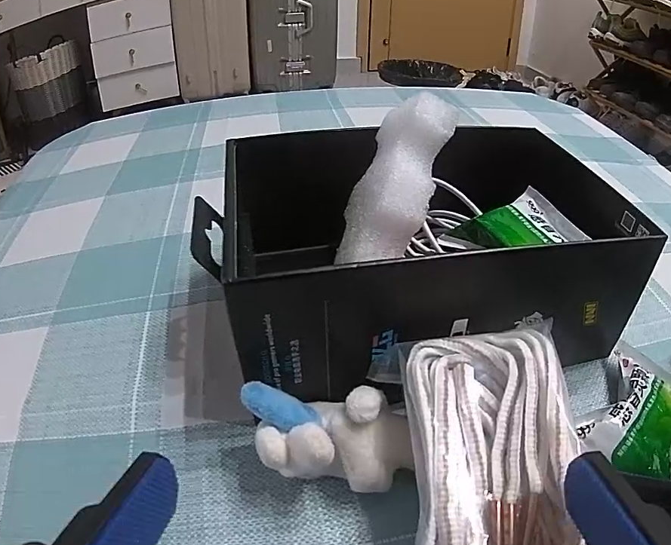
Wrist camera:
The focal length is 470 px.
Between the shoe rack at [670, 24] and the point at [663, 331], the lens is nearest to the point at [663, 331].
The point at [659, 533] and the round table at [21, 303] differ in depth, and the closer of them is the point at [659, 533].
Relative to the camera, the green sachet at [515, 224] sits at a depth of 8.2 inches.
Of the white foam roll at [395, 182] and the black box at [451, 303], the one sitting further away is the white foam roll.
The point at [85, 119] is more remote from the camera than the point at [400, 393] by 63.0 inches.
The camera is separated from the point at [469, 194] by 10.5 inches.
